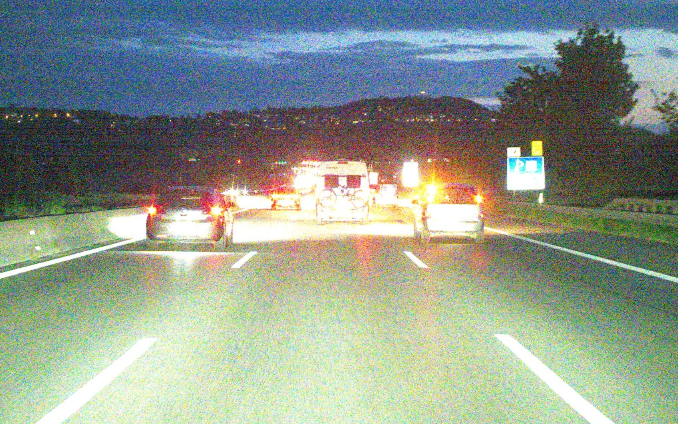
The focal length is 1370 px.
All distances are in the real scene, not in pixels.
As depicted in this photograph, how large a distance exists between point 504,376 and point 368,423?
2565 mm

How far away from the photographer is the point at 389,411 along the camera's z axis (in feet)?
30.7

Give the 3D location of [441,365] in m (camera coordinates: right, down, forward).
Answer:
(0.88, 1.31, 11.80)

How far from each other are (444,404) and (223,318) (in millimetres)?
6444

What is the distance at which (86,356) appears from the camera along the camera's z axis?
12248 mm

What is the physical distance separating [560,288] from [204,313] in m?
6.86

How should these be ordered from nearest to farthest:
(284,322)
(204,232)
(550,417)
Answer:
1. (550,417)
2. (284,322)
3. (204,232)

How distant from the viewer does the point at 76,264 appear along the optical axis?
25.2 meters

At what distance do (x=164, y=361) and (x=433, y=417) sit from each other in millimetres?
3535

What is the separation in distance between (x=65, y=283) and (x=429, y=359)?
9.68 metres

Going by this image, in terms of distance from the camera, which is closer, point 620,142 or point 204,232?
point 204,232

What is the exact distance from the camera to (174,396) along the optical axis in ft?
32.7

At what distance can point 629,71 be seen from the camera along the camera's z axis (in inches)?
3109

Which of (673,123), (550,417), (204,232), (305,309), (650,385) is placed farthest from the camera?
(673,123)

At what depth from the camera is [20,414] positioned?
914 centimetres

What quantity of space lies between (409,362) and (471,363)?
21.1 inches

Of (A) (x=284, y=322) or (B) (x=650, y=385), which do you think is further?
(A) (x=284, y=322)

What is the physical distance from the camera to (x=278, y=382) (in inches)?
422

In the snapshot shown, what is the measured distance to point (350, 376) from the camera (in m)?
11.2

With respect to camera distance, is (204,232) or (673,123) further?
(673,123)

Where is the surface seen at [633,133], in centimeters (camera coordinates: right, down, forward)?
(1666, -442, 7783)

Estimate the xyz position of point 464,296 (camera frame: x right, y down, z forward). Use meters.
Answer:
(1.75, 1.17, 19.24)

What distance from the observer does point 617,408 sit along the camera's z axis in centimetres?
956
